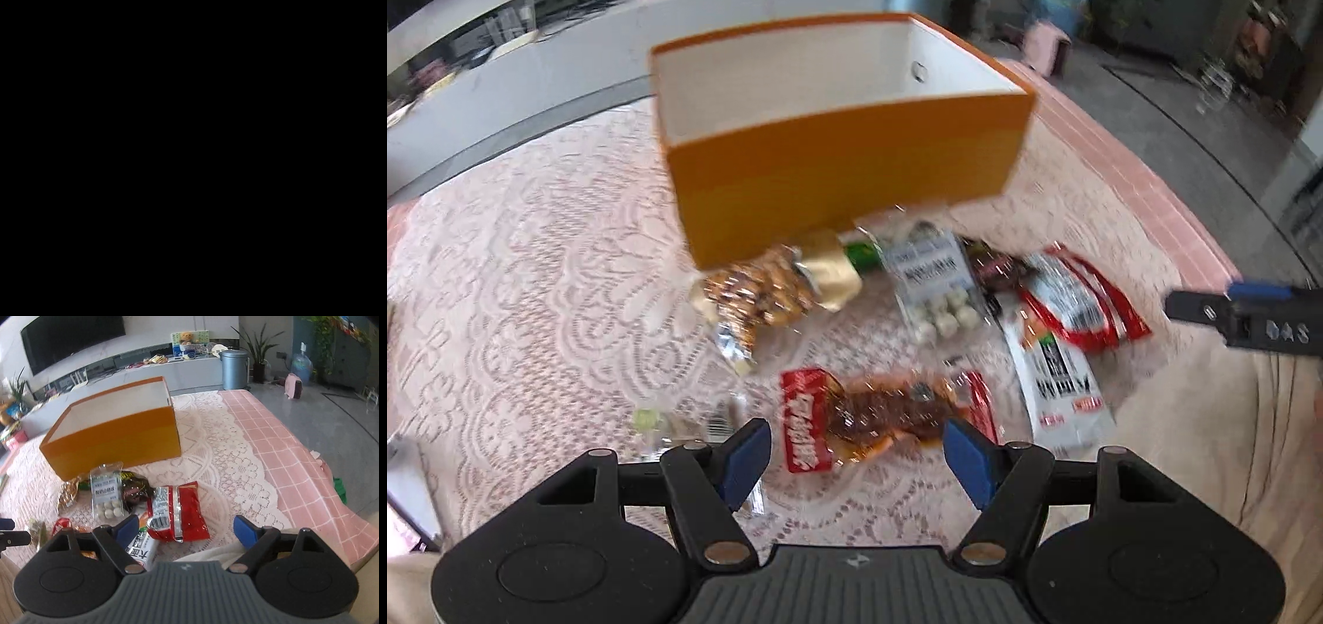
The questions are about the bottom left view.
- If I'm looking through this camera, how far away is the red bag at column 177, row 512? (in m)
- 0.241m.
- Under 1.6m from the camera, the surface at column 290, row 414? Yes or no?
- Yes.
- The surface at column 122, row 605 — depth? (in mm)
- 39mm.
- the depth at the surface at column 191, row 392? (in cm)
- 158.6cm.
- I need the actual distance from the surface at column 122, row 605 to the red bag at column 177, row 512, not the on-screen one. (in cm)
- 20.3cm.
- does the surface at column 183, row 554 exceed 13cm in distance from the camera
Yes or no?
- Yes.
